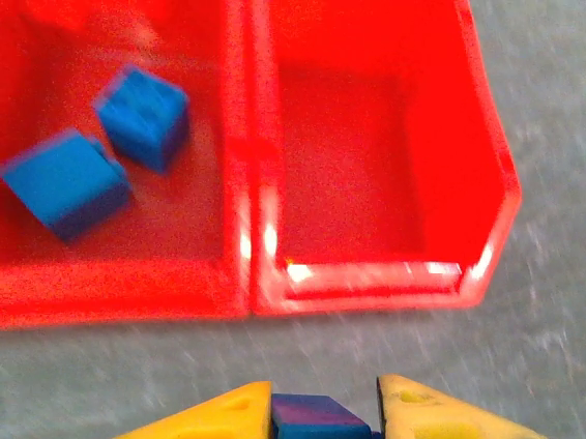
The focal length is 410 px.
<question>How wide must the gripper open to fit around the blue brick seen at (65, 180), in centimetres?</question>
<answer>The blue brick seen at (65, 180) is roughly 4.0 centimetres across.</answer>
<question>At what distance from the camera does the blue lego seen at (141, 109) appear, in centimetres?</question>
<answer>From the lens, the blue lego seen at (141, 109) is about 19.6 centimetres away.</answer>
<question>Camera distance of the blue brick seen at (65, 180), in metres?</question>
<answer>Along the camera's viewing axis, the blue brick seen at (65, 180) is 0.183 metres out.</answer>
